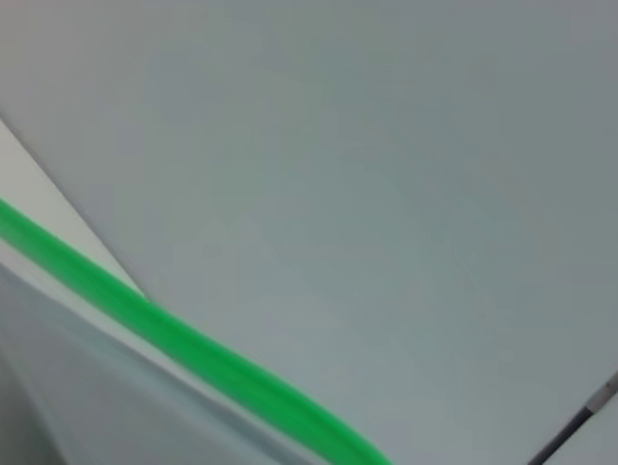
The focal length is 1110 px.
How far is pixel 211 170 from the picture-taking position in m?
0.526

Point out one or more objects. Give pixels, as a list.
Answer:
- zipper (135,307)

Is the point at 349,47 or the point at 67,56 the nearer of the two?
the point at 349,47

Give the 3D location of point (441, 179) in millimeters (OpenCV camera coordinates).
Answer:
(55, -22, 462)

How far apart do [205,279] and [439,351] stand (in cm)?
12.6

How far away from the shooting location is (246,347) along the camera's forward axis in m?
0.521

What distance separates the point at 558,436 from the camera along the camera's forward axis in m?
0.437

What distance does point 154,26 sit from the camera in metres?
0.541

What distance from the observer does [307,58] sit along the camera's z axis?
0.494m

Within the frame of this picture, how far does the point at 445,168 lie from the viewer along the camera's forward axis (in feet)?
1.512

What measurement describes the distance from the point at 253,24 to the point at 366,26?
0.059 metres

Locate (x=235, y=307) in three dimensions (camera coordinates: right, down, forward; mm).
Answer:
(-35, 35, 523)

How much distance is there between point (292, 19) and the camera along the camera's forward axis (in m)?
0.497

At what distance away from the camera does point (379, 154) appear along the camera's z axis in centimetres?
47.7

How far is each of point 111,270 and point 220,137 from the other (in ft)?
0.300

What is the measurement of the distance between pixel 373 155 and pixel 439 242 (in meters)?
0.048

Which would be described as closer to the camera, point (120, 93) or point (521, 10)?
point (521, 10)
